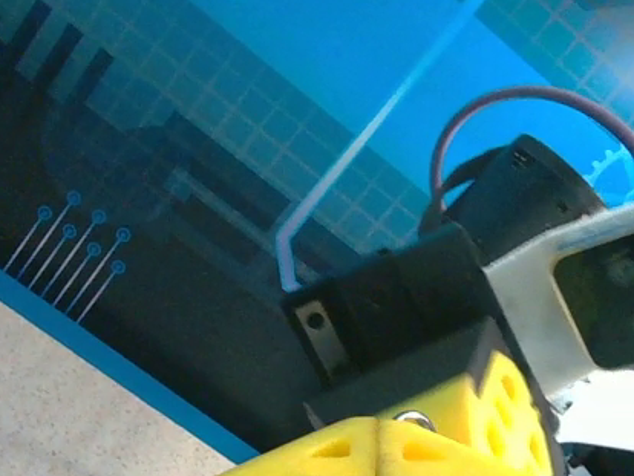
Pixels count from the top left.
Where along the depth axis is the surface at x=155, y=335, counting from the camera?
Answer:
78.8 cm.
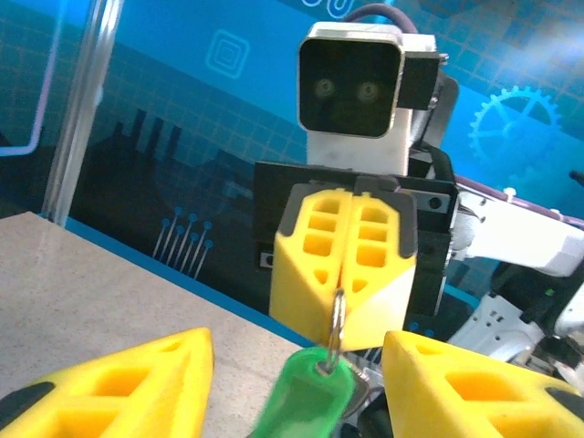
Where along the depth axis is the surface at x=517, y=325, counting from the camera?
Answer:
41.0 cm.
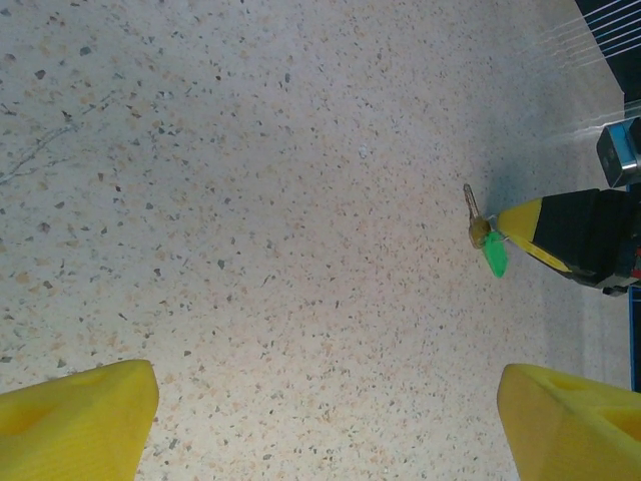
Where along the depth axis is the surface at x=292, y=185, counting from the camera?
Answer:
20.3 cm.
